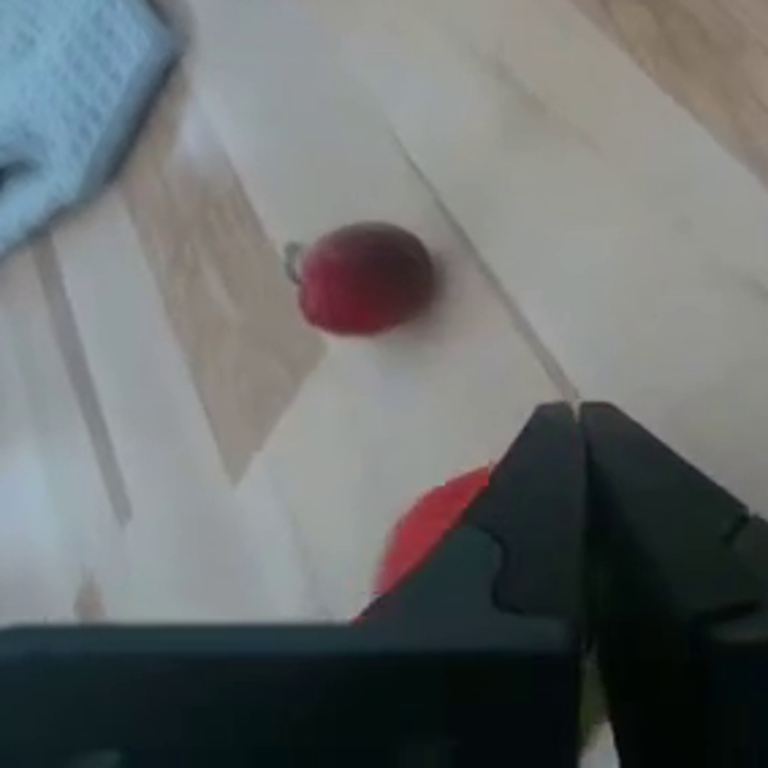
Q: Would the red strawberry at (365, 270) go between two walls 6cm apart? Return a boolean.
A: True
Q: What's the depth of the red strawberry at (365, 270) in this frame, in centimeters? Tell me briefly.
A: Estimated at 15.8cm.
